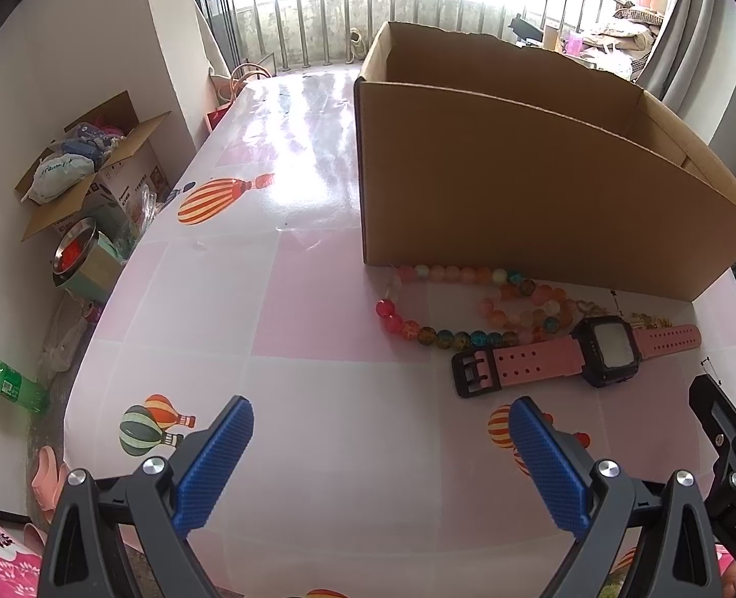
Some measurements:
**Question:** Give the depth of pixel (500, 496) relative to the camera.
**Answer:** ~5.0 in.

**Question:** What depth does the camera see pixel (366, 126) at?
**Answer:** ~4.7 in.

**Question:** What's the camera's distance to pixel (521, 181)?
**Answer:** ~5.1 in.

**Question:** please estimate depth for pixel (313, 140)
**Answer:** ~11.7 in.

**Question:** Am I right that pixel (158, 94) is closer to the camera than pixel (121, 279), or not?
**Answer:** No.

